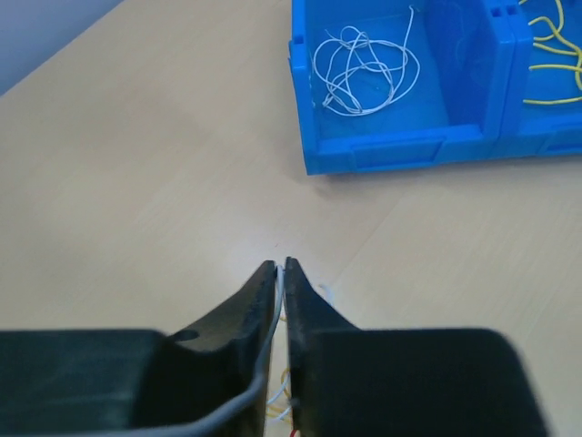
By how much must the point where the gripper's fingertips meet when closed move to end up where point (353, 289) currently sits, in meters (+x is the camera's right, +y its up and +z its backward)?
(0.055, -0.037, -0.146)

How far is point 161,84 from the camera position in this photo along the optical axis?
0.437m

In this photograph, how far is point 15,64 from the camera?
0.509 meters

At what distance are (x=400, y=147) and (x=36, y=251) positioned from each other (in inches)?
14.39

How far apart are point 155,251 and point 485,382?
13.45 inches

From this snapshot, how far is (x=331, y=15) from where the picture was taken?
1.347 feet

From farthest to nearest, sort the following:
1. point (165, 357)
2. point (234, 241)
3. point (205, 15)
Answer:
1. point (205, 15)
2. point (234, 241)
3. point (165, 357)

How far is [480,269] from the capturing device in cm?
28.6

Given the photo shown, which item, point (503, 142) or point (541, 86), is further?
point (541, 86)

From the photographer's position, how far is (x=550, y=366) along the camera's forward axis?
250 mm

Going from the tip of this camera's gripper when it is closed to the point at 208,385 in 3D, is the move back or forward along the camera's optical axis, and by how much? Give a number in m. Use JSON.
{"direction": "back", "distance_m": 0.103}

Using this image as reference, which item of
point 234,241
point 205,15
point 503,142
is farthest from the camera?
point 205,15

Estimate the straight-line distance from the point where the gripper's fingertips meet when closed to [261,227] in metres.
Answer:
0.186

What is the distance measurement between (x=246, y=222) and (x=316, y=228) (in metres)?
0.066

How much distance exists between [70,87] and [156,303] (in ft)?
1.089

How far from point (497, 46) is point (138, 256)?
33.8 cm

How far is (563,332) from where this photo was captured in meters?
0.258

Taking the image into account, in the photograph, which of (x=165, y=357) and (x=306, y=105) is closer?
(x=165, y=357)

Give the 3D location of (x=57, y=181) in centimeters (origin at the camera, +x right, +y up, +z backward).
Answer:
(-26.2, 4.4, -39.7)

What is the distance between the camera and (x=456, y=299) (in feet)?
0.915

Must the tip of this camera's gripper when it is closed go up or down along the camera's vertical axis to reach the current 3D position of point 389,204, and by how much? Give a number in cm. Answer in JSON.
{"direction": "up", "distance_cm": 3.4}

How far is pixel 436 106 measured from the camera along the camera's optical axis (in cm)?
35.3

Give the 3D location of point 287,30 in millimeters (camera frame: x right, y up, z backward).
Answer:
(-6, 235, -441)

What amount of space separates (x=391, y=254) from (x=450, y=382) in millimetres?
281

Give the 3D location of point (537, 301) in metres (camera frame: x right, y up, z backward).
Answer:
(0.186, -0.061, -0.269)

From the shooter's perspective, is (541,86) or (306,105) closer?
(306,105)

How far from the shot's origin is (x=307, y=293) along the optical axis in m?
0.103
